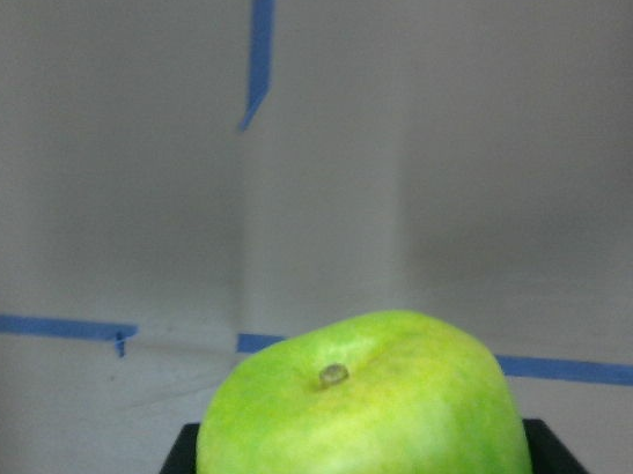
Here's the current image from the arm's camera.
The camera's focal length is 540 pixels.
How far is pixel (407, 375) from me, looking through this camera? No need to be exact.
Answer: 147 millimeters.
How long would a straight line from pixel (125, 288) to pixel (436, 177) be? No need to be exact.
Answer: 158 millimeters.
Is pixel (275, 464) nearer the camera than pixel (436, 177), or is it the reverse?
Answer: Pixel (275, 464).
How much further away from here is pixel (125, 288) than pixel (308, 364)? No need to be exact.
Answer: 98 millimeters.
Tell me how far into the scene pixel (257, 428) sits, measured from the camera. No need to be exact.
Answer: 141 millimeters.
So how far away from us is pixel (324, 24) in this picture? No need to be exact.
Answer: 230 millimeters.
